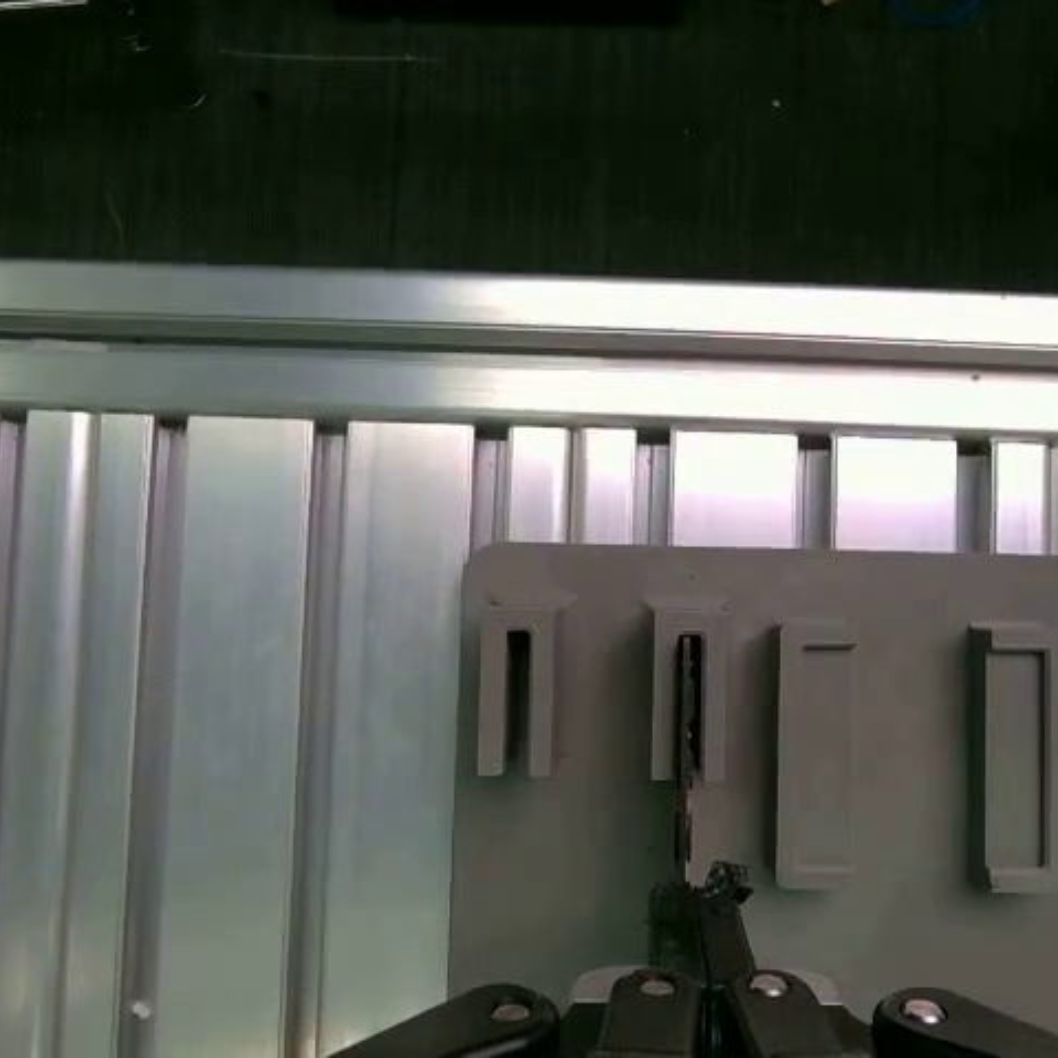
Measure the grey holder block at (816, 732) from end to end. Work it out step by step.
True span ≈ 5.8 cm
Opposite edges: (814, 889), (819, 622)
Span in pixels = √((819 − 814)² + (889 − 622)²) = 267 px
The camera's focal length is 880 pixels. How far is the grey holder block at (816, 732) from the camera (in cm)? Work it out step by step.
Distance = focal length × true span / span in pixels = 880 × 5.8 / 267 = 19.1 cm
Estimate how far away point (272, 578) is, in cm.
21.0
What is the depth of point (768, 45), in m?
1.037
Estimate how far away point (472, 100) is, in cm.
102.4
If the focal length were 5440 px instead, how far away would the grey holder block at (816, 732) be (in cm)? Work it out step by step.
Distance = focal length × true span / span in pixels = 5440 × 5.8 / 267 = 118.2 cm
